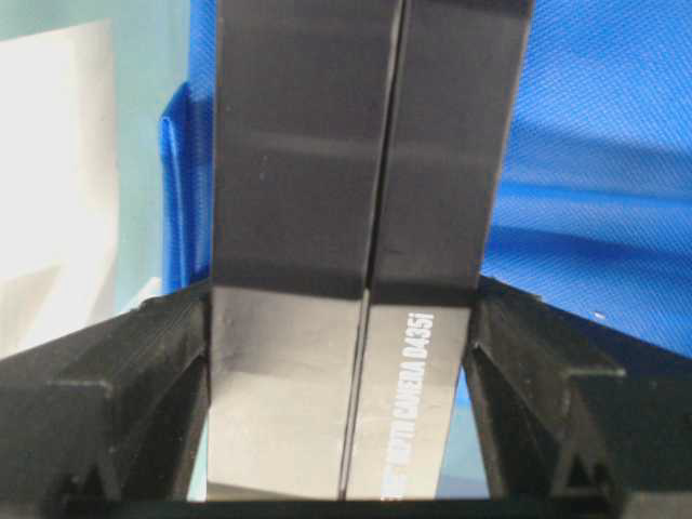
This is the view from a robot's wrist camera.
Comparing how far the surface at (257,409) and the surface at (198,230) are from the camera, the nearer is the surface at (257,409).
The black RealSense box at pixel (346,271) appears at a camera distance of 5.2 in.
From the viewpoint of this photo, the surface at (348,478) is 6.0 in away.
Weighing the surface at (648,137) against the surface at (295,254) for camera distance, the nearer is the surface at (295,254).
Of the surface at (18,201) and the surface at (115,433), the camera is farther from the surface at (18,201).
